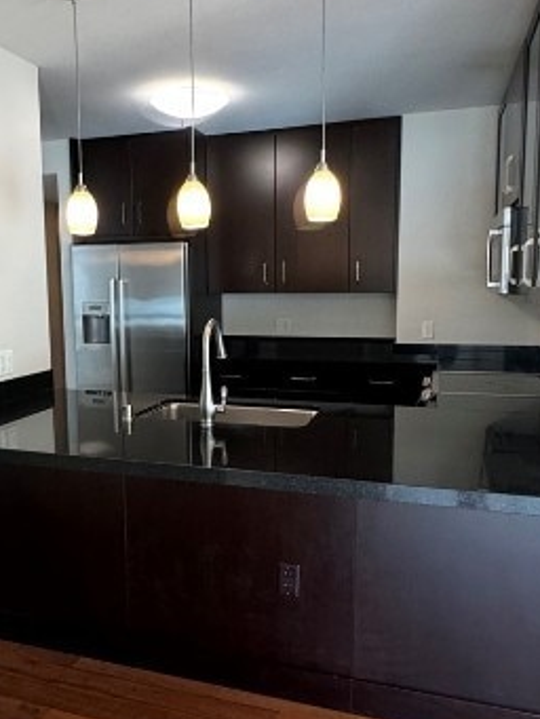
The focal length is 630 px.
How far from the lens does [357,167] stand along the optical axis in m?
4.16

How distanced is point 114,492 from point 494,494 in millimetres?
1266

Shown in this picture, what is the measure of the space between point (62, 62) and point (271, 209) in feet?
5.70

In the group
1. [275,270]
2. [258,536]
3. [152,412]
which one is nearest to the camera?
[258,536]

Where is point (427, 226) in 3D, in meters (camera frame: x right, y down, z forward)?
(0.96, -0.84, 4.17)

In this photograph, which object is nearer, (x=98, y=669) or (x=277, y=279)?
(x=98, y=669)

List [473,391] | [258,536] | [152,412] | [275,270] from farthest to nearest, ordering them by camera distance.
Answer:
[275,270] > [473,391] > [152,412] > [258,536]

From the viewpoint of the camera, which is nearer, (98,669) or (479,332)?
(98,669)

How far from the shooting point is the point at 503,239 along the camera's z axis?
2.91 metres

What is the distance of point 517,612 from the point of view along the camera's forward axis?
2002 mm

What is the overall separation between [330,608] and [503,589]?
54 cm

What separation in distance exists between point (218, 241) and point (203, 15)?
1.97 m

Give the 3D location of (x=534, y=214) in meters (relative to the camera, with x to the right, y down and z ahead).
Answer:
(0.92, -0.52, 2.39)

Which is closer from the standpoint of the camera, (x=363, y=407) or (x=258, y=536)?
(x=258, y=536)

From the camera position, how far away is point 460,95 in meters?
3.74

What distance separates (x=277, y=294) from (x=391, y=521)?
2.70m

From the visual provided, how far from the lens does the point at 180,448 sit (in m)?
2.07

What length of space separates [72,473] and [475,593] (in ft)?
4.69

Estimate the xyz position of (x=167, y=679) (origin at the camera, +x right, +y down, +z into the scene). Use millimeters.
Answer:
(-389, 1178, 2258)

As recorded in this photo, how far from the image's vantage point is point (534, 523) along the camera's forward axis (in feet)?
6.42

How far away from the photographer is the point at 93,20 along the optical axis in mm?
2457

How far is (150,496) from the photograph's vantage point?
86.6 inches

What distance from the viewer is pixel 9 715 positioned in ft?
6.61
